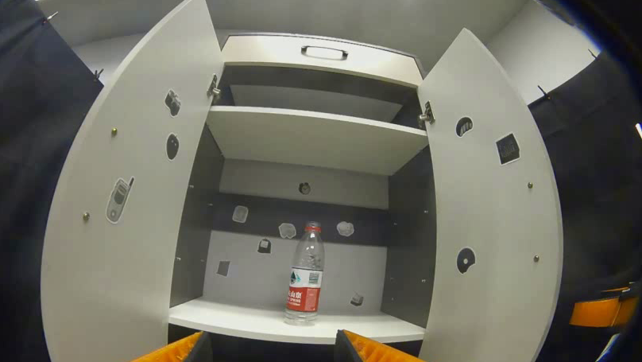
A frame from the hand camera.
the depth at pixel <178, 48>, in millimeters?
Looks like 283 millimeters.
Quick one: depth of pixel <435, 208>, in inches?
Close to 18.0 inches.
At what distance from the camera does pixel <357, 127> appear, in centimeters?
It's about 50.3 centimeters away.
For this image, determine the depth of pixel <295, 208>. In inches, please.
Close to 26.1 inches.
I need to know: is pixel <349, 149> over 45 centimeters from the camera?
yes
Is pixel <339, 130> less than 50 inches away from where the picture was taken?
yes
